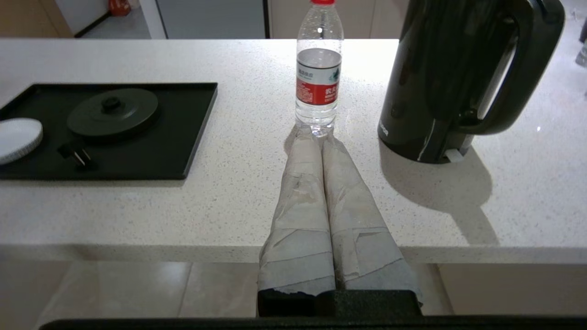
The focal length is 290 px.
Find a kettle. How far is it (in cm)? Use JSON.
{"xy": [454, 78], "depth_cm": 32.3}
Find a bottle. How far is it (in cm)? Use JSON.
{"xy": [318, 74], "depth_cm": 38.4}
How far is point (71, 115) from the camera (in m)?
0.462
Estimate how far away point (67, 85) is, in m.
0.546
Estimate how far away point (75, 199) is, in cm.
36.9
